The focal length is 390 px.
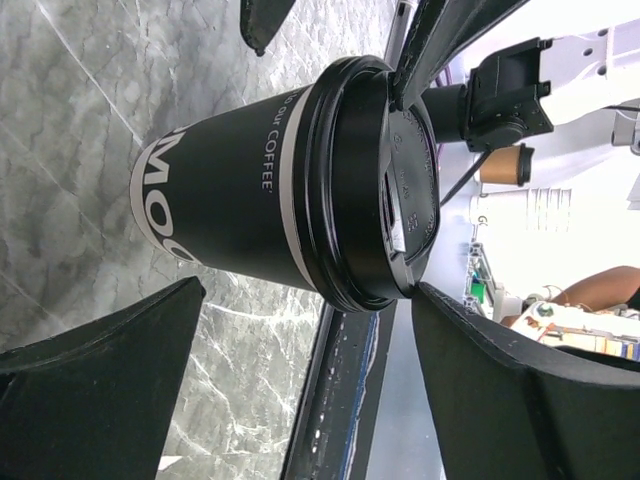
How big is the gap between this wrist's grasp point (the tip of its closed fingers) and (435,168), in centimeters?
7.6

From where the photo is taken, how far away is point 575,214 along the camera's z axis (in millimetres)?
714

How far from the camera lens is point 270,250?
126 mm

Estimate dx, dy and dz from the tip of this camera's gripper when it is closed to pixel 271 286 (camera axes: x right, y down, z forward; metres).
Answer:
(-0.026, 0.012, 0.115)

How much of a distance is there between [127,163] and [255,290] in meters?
0.111

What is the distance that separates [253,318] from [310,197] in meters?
0.158

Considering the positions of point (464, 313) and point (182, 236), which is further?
point (182, 236)

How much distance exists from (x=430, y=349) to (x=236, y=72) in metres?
0.188

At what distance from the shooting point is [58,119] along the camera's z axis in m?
0.148

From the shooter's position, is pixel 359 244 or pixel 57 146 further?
pixel 57 146

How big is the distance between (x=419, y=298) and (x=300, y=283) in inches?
1.65

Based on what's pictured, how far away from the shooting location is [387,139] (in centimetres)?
11.8

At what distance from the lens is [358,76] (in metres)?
0.123

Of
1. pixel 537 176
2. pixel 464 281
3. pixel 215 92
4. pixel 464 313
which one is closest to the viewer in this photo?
pixel 464 313

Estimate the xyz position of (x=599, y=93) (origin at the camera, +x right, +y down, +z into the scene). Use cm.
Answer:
(23.7, -12.6, 32.7)

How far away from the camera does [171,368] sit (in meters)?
0.123

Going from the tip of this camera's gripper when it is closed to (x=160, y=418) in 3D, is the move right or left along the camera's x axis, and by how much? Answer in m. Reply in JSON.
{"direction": "left", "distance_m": 0.041}

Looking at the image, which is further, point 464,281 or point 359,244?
point 464,281

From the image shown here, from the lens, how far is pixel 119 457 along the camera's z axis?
0.303 ft

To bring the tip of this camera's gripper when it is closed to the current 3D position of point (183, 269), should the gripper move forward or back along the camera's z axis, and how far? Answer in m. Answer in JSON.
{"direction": "forward", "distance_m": 0.052}

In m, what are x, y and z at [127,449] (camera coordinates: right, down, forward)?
(-0.047, 0.051, 0.096)

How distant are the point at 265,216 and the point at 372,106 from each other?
45 millimetres

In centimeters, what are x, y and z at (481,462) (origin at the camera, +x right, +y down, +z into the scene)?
(3.6, 4.8, 8.5)

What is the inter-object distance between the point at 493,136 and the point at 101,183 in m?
0.353

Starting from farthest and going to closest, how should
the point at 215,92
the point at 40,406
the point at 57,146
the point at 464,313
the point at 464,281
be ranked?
1. the point at 464,281
2. the point at 215,92
3. the point at 57,146
4. the point at 464,313
5. the point at 40,406

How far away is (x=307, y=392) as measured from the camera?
1.015 ft

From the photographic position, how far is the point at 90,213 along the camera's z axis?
0.524 ft
